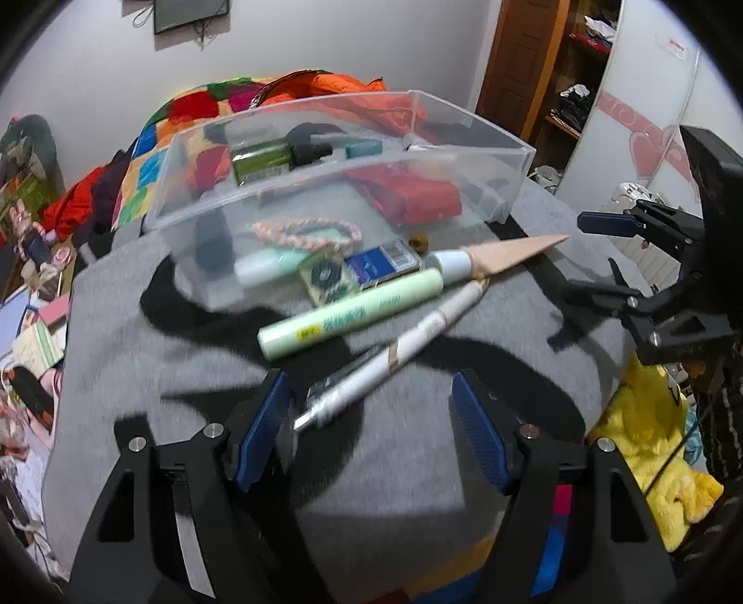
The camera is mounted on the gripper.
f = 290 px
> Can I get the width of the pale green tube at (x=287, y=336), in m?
0.016 meters
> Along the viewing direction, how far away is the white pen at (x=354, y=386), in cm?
12.3 centimeters
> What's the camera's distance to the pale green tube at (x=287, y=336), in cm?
13.3 centimeters
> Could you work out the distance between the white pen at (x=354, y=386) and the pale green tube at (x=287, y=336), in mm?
40 millimeters
